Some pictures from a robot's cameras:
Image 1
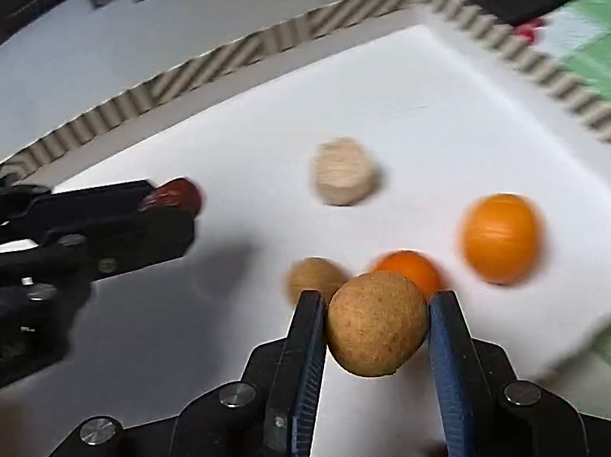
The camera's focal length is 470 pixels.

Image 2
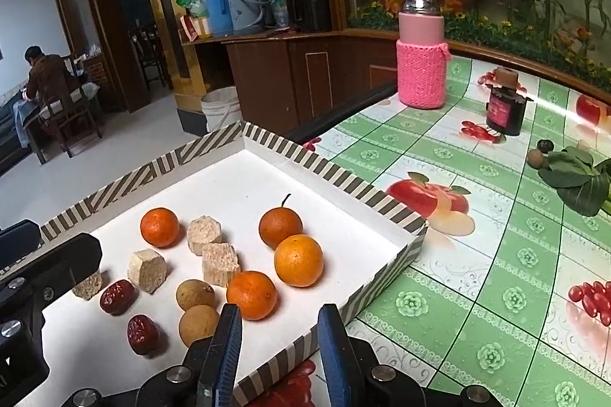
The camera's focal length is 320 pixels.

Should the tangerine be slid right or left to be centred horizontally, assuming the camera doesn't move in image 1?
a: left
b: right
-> a
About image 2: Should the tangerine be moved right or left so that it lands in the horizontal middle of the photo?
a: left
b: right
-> b
